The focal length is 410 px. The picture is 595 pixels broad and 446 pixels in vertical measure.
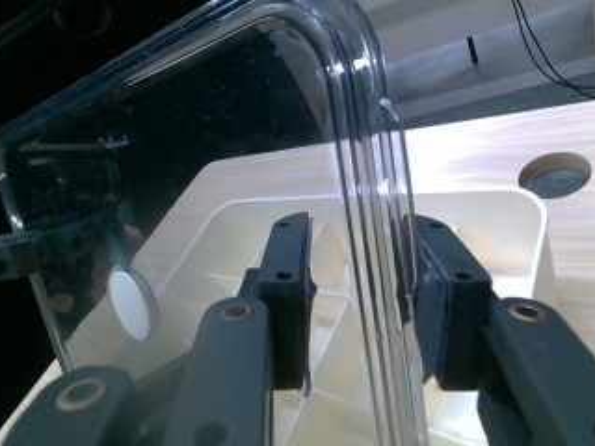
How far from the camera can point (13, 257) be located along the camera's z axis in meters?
0.268

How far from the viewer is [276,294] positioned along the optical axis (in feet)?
0.245

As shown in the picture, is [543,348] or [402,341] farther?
[402,341]

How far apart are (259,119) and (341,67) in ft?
0.288

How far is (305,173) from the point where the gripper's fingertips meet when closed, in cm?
6.2

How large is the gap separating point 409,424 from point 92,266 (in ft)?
0.829

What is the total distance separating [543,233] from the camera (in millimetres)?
195

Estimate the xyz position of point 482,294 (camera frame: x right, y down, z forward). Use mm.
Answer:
(34, 13, 72)

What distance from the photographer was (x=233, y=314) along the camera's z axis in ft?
0.231

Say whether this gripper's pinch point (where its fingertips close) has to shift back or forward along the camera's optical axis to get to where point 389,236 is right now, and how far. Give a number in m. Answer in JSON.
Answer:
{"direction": "back", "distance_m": 0.022}

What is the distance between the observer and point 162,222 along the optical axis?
0.233 m

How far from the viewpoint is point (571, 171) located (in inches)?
11.80

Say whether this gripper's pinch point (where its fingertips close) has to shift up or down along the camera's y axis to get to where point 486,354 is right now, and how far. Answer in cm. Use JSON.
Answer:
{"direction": "down", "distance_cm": 1.7}

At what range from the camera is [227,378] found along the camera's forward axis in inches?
2.15

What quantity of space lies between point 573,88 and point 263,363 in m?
1.496

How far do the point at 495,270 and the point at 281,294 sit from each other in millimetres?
236

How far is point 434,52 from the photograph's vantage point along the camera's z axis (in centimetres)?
179.3

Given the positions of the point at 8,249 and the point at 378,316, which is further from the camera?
the point at 8,249

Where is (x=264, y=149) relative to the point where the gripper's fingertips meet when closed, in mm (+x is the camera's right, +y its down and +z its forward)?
(-29, -38, 62)

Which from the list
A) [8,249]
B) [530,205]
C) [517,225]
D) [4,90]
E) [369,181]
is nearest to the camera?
[369,181]

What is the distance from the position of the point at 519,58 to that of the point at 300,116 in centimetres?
160.1

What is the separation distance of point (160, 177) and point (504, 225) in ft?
0.655

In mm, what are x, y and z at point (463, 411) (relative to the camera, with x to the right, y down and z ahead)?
(95, 108, 225)

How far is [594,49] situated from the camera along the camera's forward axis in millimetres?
1242

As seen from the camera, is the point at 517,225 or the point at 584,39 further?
the point at 584,39

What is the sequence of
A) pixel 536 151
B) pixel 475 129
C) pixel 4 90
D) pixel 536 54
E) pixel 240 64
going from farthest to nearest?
1. pixel 536 54
2. pixel 4 90
3. pixel 475 129
4. pixel 536 151
5. pixel 240 64

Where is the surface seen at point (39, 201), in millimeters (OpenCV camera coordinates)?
(-178, -15, 289)
